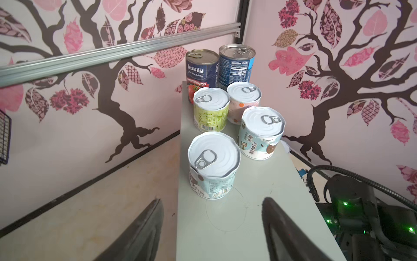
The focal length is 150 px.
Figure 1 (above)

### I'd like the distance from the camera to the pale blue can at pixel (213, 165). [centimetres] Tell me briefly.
Roughly 19 cm.

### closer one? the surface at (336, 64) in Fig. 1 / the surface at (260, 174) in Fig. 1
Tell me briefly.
The surface at (260, 174) in Fig. 1, it seems.

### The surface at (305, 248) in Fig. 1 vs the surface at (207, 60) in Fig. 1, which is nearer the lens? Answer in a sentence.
The surface at (305, 248) in Fig. 1 is closer.

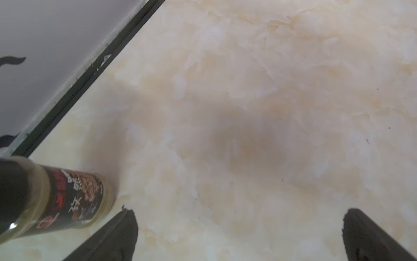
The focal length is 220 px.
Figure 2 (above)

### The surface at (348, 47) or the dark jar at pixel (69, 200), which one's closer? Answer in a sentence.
The dark jar at pixel (69, 200) is in front.

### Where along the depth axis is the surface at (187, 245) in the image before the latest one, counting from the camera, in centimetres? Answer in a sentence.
Its depth is about 18 cm.

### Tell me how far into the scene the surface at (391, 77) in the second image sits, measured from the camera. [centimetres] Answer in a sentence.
It's 20 cm away.

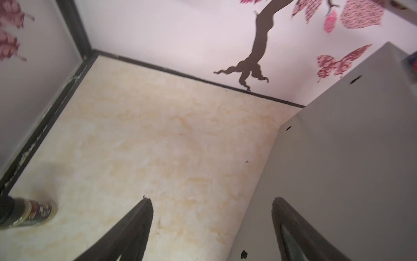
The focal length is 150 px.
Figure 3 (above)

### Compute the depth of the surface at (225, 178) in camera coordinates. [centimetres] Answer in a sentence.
I'd estimate 42 cm.

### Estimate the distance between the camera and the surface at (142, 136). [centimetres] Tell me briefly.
Close to 41 cm.

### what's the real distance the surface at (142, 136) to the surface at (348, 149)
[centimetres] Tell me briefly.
Around 45 cm.

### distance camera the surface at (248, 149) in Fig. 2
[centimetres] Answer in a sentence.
It's roughly 20 cm from the lens.

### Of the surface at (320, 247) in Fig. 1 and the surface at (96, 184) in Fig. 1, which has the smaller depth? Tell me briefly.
Should be the surface at (320, 247) in Fig. 1.

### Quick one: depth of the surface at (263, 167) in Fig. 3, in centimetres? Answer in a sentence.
It's about 48 cm away.

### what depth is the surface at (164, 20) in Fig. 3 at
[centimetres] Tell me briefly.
Approximately 46 cm.

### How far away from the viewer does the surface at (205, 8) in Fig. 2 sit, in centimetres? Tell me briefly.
Roughly 25 cm from the viewpoint.

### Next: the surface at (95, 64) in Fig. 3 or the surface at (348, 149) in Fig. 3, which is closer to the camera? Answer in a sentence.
The surface at (348, 149) in Fig. 3 is in front.

